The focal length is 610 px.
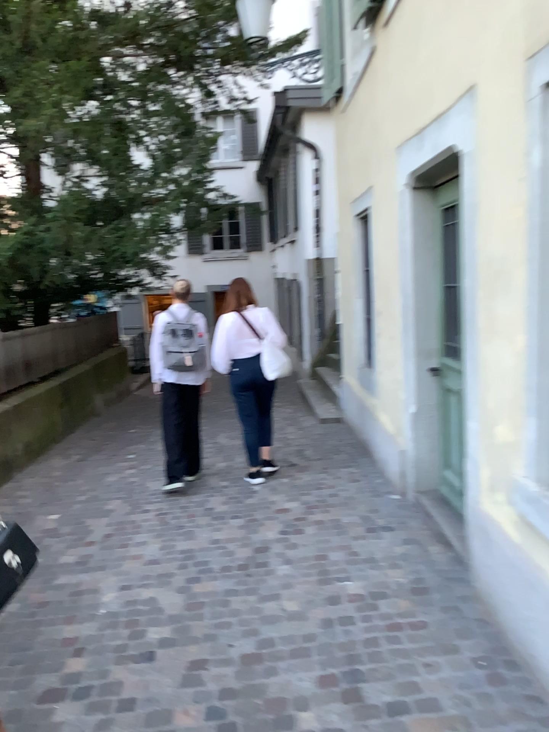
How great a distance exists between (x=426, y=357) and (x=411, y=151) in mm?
1272

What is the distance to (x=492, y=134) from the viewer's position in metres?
2.40

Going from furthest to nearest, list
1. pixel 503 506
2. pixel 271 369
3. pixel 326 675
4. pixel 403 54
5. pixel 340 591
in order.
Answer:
pixel 271 369 → pixel 403 54 → pixel 340 591 → pixel 503 506 → pixel 326 675

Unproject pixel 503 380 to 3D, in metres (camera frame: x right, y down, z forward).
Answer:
(0.94, 0.09, 2.49)

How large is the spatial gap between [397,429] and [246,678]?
2.44 metres

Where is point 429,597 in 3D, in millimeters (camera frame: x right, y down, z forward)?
(731, 1127, 2850)

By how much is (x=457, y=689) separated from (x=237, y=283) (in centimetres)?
339

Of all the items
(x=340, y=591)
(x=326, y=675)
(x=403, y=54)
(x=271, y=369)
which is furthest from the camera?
(x=271, y=369)

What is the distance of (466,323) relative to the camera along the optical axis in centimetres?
346

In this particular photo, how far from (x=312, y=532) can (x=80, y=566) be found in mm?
1415

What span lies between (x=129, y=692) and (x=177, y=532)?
1.66m

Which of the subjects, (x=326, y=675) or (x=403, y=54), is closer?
(x=326, y=675)

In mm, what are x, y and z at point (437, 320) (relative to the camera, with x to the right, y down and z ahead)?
(1043, -240, 3852)

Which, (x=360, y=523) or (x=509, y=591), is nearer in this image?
(x=509, y=591)

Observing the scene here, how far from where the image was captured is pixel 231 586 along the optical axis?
3170mm

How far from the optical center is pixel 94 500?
4.82 meters

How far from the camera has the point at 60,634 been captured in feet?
9.31

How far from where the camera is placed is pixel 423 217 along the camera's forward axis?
3.73 metres

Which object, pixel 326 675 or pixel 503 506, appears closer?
pixel 326 675

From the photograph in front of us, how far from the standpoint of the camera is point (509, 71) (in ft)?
7.35

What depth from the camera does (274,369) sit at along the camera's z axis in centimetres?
483

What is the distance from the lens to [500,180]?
234 cm

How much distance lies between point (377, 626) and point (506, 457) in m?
0.92
